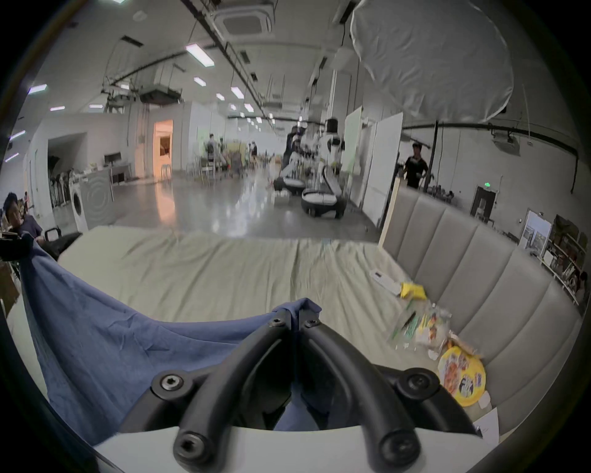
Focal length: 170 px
does the spot at pixel (216,153) sit closer to the lens than the spot at pixel (188,291) does
(Y/N) -> N.
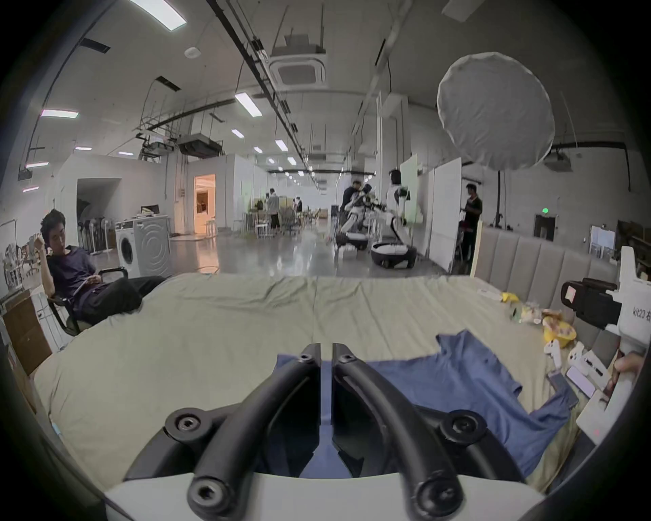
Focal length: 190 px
does the spot at pixel (400,412) sit closer to the lens than the spot at pixel (477,263) does
(Y/N) -> Y.
